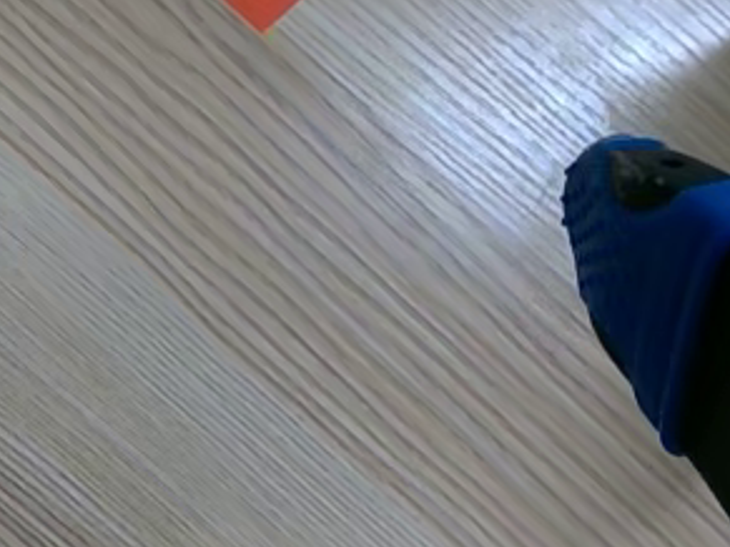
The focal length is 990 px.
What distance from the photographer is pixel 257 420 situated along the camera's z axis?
0.293 m

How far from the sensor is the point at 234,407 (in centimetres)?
29.2

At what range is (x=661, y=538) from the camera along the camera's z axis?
31.1 centimetres

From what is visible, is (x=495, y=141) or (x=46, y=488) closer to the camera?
(x=46, y=488)

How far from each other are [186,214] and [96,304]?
3.7 cm

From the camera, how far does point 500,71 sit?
31.2 cm

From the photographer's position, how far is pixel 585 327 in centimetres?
31.1

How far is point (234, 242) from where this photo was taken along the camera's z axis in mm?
295

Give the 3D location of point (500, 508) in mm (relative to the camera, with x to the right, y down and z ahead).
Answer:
(40, 69, 303)

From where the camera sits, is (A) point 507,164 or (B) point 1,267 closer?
(B) point 1,267

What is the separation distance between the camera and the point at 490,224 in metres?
0.308

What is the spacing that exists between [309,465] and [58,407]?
7.3cm

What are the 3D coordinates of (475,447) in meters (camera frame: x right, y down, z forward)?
(0.033, 0.051, 0.303)

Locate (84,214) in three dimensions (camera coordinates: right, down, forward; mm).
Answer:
(-82, -18, 288)

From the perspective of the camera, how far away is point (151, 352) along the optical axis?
0.949ft

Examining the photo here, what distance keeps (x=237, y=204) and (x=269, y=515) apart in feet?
0.297

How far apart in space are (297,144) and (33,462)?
0.388 ft

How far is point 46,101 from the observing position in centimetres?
28.8

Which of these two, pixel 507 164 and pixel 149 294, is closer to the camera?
pixel 149 294

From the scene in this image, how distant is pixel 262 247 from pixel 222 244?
12 mm
